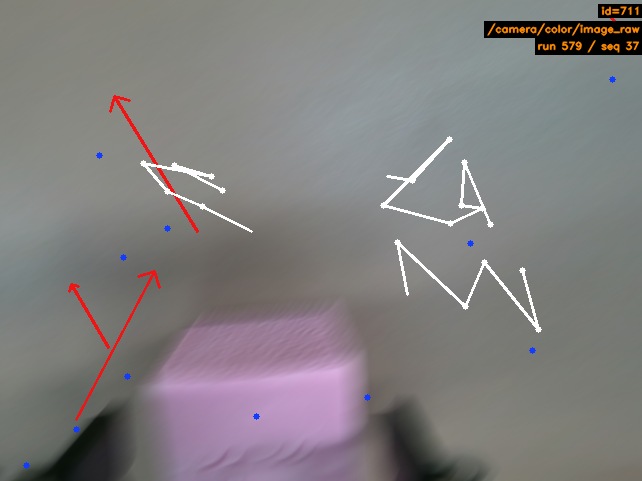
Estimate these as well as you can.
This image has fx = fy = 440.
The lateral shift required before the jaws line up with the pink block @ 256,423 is 0.3 cm to the right.
